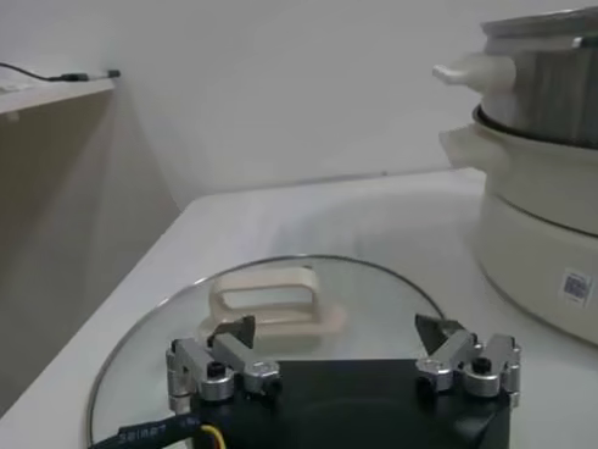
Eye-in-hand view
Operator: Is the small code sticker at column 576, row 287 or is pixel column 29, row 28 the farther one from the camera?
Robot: pixel column 29, row 28
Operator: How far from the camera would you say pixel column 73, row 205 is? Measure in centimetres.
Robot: about 75.8 centimetres
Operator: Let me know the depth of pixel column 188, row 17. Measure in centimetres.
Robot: about 61.4 centimetres
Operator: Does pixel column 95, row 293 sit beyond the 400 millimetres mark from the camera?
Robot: yes
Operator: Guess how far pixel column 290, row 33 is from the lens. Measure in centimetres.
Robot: about 61.0 centimetres
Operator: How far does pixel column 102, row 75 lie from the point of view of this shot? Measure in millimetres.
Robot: about 633 millimetres
